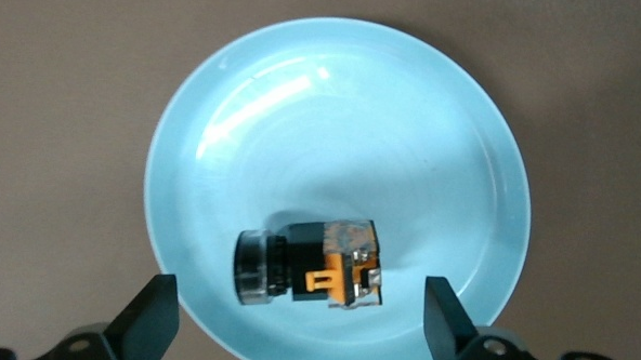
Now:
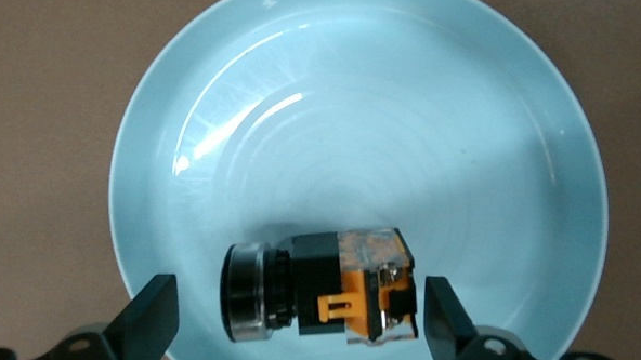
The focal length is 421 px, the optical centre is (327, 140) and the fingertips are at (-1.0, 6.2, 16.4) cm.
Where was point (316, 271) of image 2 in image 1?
[306, 253]
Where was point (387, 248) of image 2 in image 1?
[361, 236]
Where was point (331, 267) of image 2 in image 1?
[317, 250]
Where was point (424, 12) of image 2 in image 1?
[394, 52]
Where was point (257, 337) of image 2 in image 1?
[260, 302]
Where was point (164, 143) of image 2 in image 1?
[187, 149]
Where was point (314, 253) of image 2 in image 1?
[305, 239]
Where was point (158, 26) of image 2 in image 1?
[182, 53]
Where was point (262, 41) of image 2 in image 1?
[267, 70]
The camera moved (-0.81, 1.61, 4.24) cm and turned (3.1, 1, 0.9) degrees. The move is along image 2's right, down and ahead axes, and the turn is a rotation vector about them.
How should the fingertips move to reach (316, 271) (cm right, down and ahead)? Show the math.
Same point in image 1: (306, 253)
Lens distortion: small
With the camera's turn undone = (306, 253) rotated by (-3.1, -1, -0.9) degrees = (300, 278)
Parallax in x = 300 − 316 = -16 px
Pixels from centre = 300 − 327 = -27 px
Depth = (focal length × move right − pixels from centre × move ahead) / parallax = (421 × (-0.81) − (-27) × 4.24) / (-16) = (-341.01 − (-114.48)) / (-16) = -226.53 / (-16) = 14.2 cm
Right of the camera = (x − centre x) × depth / focal length = (316 − 327) × 14.2 / 421 = -0.4 cm
Down from the camera = (y − centre y) × depth / focal length = (271 − 140) × 14.2 / 421 = 4.4 cm
Offset = (right, down, depth) − fingertips = (-0.4, 4.4, 14.2) − (-1.0, 6.2, 16.4) = (0.6, -1.8, -2.2) cm
Would closing now pinch that exact spot? no
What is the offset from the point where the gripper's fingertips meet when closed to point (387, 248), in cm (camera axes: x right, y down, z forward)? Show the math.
Same point in image 1: (361, 236)
Lens distortion: small
With the camera's turn undone = (361, 236) rotated by (-3.1, -1, -0.9) degrees = (356, 260)
Parallax in x = 356 − 387 = -31 px
Pixels from centre = 356 − 327 = 29 px
Depth = (focal length × move right − pixels from centre × move ahead) / parallax = (421 × (-0.81) − 29 × 4.24) / (-31) = (-341.01 − 122.96) / (-31) = -463.97 / (-31) = 15.0 cm
Right of the camera = (x − centre x) × depth / focal length = (387 − 327) × 15.0 / 421 = 2.1 cm
Down from the camera = (y − centre y) × depth / focal length = (248 − 140) × 15.0 / 421 = 3.8 cm
Offset = (right, down, depth) − fingertips = (2.1, 3.8, 15.0) − (-1.0, 6.2, 16.4) = (3.1, -2.4, -1.4) cm
Would closing now pinch that exact spot? no
